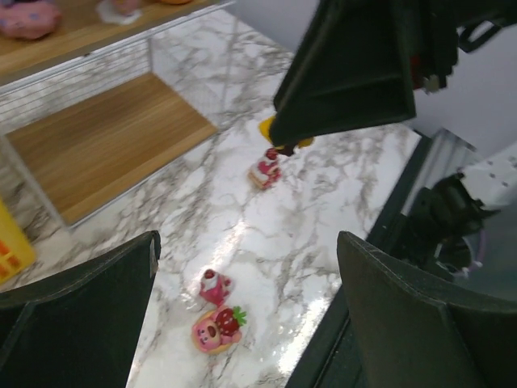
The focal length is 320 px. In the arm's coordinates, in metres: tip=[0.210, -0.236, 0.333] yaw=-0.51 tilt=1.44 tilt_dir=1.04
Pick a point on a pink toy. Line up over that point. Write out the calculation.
Pink toy: at (216, 286)
Spot straight below the gripper: (208, 333)
Error right in the image ≈ 0.004 m
Error up in the image ≈ 0.053 m
Image right, in the arm's axes = (cos(yaw), sin(yaw)) = (cos(-0.51), sin(-0.51)) = (0.873, -0.488)
Image up, in the arm's axes = (-sin(yaw), cos(yaw)) = (0.488, 0.873)
Move = error right * image right + error up * image up = 0.004 * (0.873, -0.488) + 0.053 * (0.488, 0.873) = (0.029, 0.044) m
New position = tip + move = (0.210, -0.236) + (0.029, 0.044) = (0.239, -0.192) m
Distance to move = sqrt(0.029^2 + 0.044^2) = 0.053 m
Lined up before the move (within 0.02 m)? 0.053 >= 0.02, so no
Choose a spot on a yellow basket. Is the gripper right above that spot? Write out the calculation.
Yellow basket: at (17, 252)
Spot straight below the gripper: (208, 333)
Error right in the image ≈ -0.228 m
Error up in the image ≈ 0.074 m
Image right, in the arm's axes = (cos(yaw), sin(yaw)) = (cos(-0.51), sin(-0.51)) = (0.873, -0.488)
Image up, in the arm's axes = (-sin(yaw), cos(yaw)) = (0.488, 0.873)
Move = error right * image right + error up * image up = -0.228 * (0.873, -0.488) + 0.074 * (0.488, 0.873) = (-0.163, 0.176) m
New position = tip + move = (0.210, -0.236) + (-0.163, 0.176) = (0.047, -0.060) m
Distance to move = sqrt((-0.163)^2 + 0.176^2) = 0.240 m
Lined up (within 0.02 m)? 0.240 >= 0.02, so no
